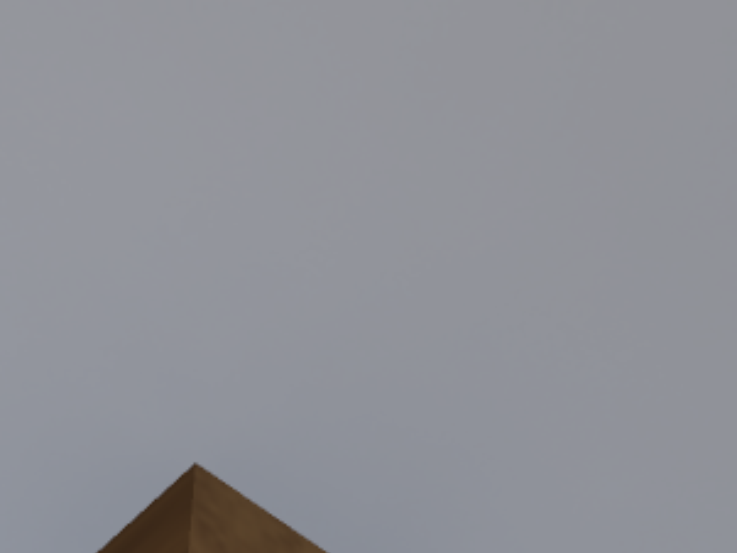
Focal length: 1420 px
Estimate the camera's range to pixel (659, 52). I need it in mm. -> Pixel (659, 52) sits about 120 millimetres away.
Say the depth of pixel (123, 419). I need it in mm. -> I'd estimate 137 millimetres.
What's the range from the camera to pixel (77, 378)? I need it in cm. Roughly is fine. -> 13 centimetres from the camera.
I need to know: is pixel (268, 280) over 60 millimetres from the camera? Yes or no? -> Yes.
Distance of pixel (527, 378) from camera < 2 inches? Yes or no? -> No.
